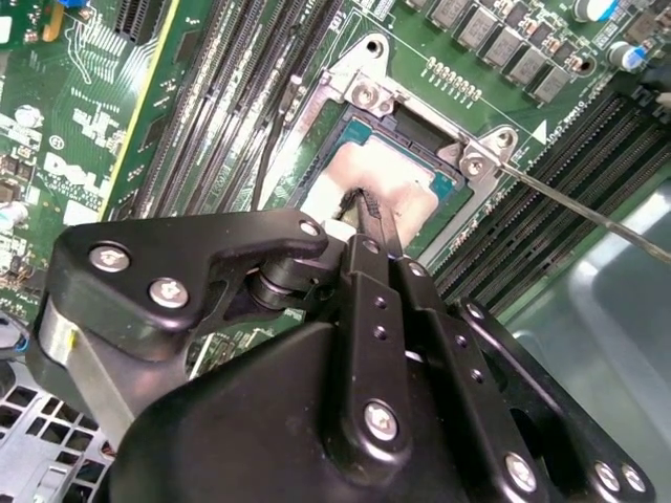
**What depth would a depth sensor at the camera report for the surface at (x=26, y=265) in centimeters?**
About 19 centimeters from the camera.

**How far away from the viewer does the surface at (x=198, y=268) sit in centimeters?**
It's 8 centimeters away.

**Which sits further from the lens, the surface at (x=637, y=36) or the surface at (x=623, y=476)?**
The surface at (x=637, y=36) is further.

**For my depth test, please say which of the surface at (x=120, y=131) and the surface at (x=341, y=298) is the farther object.**
The more distant is the surface at (x=120, y=131).

**Give the depth of the surface at (x=421, y=468) relative to the camera. Report lengths in centimeters.**
7 centimeters from the camera.

**how far the surface at (x=120, y=131) from the surface at (x=421, y=468)
Report lengths in centimeters.**
Best guess: 15 centimeters.

